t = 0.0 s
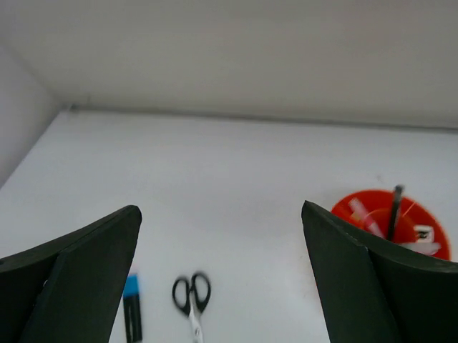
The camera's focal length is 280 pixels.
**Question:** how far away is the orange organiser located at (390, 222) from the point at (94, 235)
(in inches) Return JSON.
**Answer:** {"value_in": 13.9}

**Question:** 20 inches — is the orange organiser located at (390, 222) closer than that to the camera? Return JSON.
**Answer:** {"value": true}

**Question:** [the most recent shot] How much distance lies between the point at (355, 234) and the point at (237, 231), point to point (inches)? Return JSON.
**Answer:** {"value_in": 16.3}

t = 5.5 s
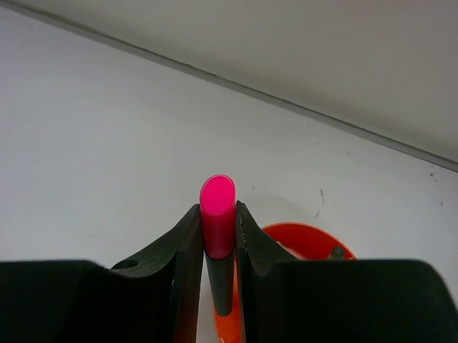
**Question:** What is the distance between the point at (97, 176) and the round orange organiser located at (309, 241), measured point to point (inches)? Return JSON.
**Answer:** {"value_in": 11.3}

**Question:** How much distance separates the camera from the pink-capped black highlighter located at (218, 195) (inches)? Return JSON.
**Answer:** {"value_in": 4.7}

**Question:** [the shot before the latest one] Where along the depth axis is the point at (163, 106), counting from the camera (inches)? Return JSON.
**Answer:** {"value_in": 28.4}

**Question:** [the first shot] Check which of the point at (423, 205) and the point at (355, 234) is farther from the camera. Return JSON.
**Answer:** {"value": "point at (423, 205)"}

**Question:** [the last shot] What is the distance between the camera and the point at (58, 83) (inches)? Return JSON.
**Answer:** {"value_in": 17.5}

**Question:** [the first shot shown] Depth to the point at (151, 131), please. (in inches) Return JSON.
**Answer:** {"value_in": 27.2}

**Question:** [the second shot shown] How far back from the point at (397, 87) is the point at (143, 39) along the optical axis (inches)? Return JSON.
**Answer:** {"value_in": 4.3}

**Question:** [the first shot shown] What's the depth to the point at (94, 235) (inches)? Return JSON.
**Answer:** {"value_in": 4.0}

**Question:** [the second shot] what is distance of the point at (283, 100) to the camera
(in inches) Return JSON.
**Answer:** {"value_in": 18.6}

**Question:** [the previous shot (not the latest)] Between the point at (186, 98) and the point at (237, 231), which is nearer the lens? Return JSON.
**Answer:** {"value": "point at (237, 231)"}

